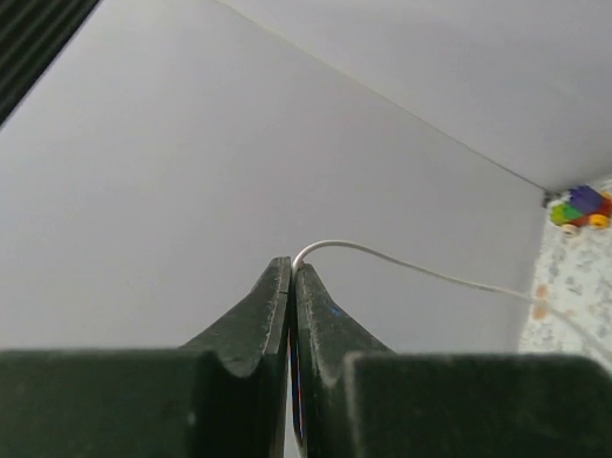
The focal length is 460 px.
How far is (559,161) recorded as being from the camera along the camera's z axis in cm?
92.1

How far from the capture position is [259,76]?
2.834 feet

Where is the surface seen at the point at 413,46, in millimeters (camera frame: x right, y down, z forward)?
(194, -331, 822)

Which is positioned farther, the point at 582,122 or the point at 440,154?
the point at 440,154

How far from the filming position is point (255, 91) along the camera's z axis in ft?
2.797

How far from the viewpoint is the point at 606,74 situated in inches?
28.44

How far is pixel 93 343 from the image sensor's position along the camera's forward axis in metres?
0.663

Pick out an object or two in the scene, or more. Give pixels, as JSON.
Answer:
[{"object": "thin white cable", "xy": [401, 264]}]

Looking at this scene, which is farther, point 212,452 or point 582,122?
point 582,122

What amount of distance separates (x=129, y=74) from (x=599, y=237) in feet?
2.859

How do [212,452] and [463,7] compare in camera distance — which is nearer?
[212,452]

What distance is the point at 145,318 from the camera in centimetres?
69.5

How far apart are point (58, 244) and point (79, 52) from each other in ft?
1.110

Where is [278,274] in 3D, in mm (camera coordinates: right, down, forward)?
(-8, 12, 126)

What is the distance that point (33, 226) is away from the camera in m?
0.675

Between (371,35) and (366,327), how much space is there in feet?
1.734

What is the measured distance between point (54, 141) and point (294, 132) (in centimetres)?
40.7

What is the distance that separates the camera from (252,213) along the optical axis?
79.0cm
